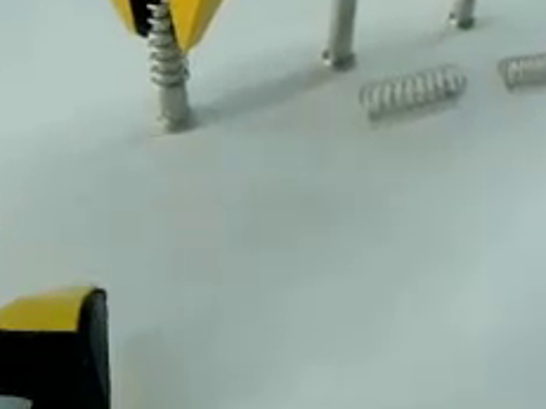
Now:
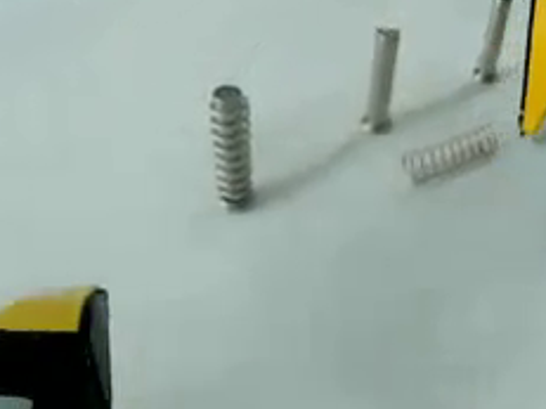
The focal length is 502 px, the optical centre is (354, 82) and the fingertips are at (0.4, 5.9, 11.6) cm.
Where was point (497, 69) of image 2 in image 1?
[474, 16]
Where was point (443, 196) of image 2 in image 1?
[404, 134]
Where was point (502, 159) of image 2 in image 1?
[469, 101]
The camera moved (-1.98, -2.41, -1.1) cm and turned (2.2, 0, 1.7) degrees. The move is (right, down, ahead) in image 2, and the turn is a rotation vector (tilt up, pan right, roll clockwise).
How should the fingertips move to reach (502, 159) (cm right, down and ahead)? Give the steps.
Same point in image 1: (469, 101)
Lens distortion: too large to triangulate
Estimated depth: about 25.8 cm
Right of the camera: about 7.9 cm
Down from the camera: about 4.1 cm
Offset = (right, down, depth) - fingertips = (7.9, 4.1, 25.8) - (0.4, 5.9, 11.6) = (7.5, -1.8, 14.2) cm
If I closed now, would that point be between the fingertips? no
